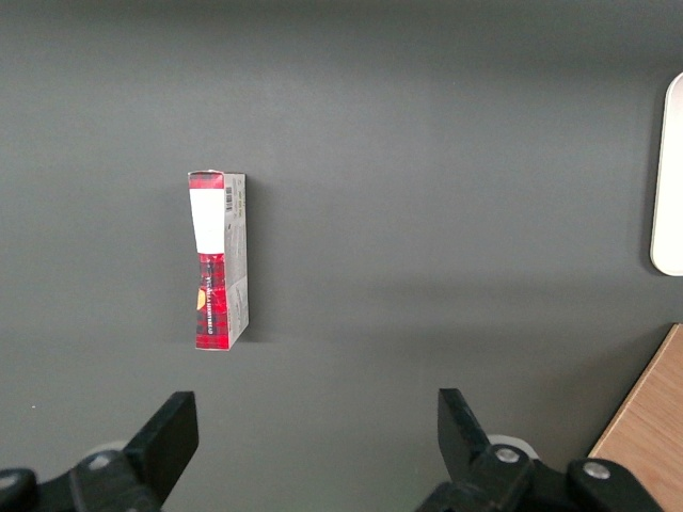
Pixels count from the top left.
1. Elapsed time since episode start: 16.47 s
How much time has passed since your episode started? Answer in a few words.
16.47 seconds
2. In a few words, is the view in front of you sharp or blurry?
Mostly sharp
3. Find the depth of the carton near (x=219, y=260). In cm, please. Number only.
44.4
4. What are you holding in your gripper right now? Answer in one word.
Nothing
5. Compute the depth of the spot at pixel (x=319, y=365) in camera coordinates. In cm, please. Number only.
57.6
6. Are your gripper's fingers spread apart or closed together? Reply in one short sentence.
The fingers are spread apart.
